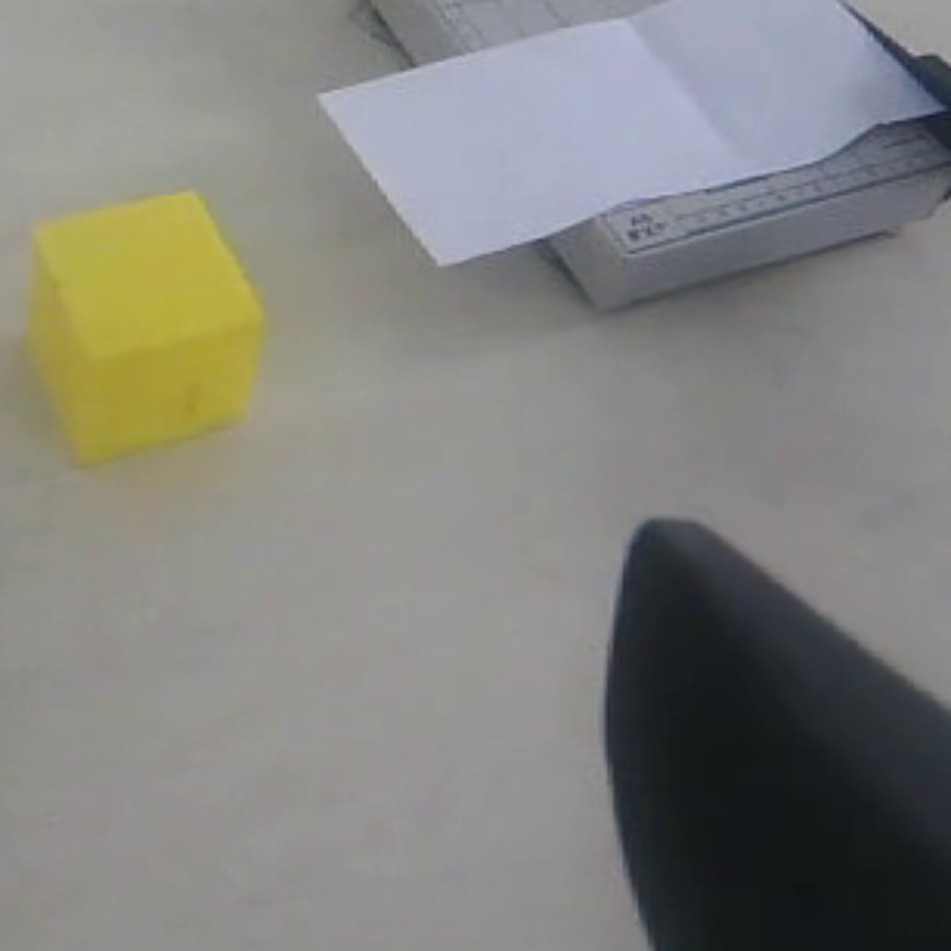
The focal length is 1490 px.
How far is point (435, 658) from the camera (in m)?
0.484
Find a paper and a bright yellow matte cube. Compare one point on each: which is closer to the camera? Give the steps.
Paper: pixel (751, 78), depth ≈ 65.2 cm
Bright yellow matte cube: pixel (144, 305), depth ≈ 48.4 cm
Compare the depths: 48.4 < 65.2
Answer: bright yellow matte cube
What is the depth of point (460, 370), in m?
0.565
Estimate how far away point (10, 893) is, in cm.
41.6
